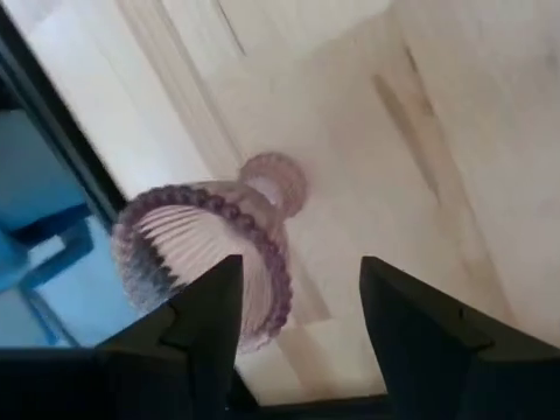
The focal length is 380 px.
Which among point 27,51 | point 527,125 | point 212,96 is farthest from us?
point 27,51

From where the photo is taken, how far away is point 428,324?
0.070 meters

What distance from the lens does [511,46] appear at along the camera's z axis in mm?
149

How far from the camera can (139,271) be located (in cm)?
13.8

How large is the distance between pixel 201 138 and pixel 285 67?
0.062m

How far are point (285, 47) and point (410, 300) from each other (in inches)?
5.41

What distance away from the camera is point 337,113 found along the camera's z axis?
18.0 centimetres

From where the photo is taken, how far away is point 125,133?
0.223 meters

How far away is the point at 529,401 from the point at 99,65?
0.766 feet

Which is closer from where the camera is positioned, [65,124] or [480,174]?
[480,174]

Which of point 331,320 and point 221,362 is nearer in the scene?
point 221,362

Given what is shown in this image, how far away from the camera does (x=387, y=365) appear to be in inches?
3.46

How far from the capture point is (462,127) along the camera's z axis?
167mm

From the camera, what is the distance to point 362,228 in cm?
20.2

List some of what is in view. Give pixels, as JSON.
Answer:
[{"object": "pink ribbed goblet holder", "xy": [204, 251]}]

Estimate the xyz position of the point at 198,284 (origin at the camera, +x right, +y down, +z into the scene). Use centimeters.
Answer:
(-1.8, 1.6, 8.4)

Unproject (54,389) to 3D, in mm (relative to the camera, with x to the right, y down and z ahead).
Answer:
(-20, 16, 33)

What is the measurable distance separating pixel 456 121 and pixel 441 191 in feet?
0.110
